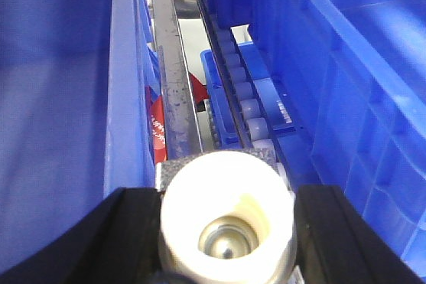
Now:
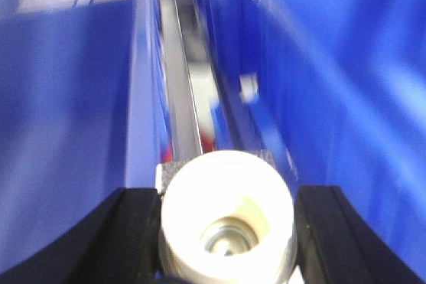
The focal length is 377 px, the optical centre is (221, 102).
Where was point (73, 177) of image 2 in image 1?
[59, 118]
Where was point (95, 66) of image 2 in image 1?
[77, 2]
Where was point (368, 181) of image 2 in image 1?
[361, 119]
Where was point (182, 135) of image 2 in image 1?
[171, 76]
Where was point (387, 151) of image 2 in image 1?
[384, 86]
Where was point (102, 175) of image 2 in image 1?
[89, 116]
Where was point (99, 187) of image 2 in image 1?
[85, 128]
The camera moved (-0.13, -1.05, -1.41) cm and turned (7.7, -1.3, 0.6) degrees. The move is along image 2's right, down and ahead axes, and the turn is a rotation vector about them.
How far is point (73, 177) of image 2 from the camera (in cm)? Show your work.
Match in image 1: (59, 118)
Lens distortion: small
With the camera's turn undone = (59, 118) rotated by (-7.7, 1.3, -0.6) degrees = (67, 171)
Parallax in x = 67 - 73 = -6 px, too small to triangulate
Depth by eye ≈ 44.7 cm
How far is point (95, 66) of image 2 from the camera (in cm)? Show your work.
Match in image 1: (77, 2)
Lens distortion: small
With the camera's turn undone = (77, 2) rotated by (-7.7, 1.3, -0.6) degrees = (90, 57)
Parallax in y = 57 - 66 = -9 px, too small to triangulate
Depth by eye ≈ 51.3 cm
